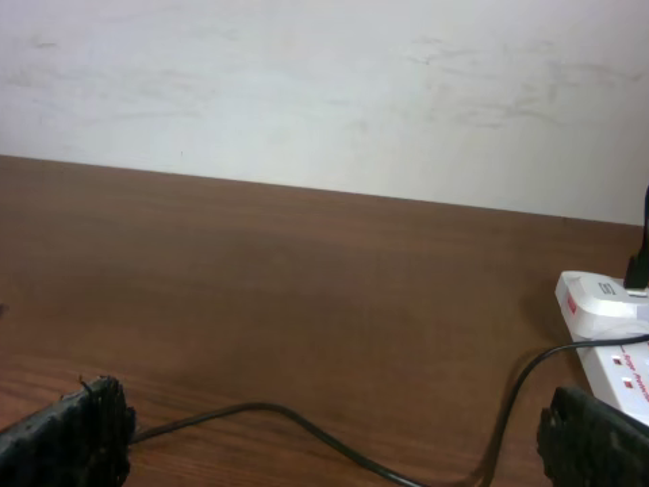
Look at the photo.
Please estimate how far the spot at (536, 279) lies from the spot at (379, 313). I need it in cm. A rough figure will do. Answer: Estimated: 18 cm.
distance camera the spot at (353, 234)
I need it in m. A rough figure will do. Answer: Estimated at 0.52 m.
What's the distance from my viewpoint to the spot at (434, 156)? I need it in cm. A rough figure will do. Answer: The spot at (434, 156) sits about 58 cm away.
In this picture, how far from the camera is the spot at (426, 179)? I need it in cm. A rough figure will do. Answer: Somewhere near 60 cm.
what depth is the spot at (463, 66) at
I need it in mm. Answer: The spot at (463, 66) sits about 524 mm away.
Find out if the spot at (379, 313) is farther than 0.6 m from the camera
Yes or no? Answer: No.
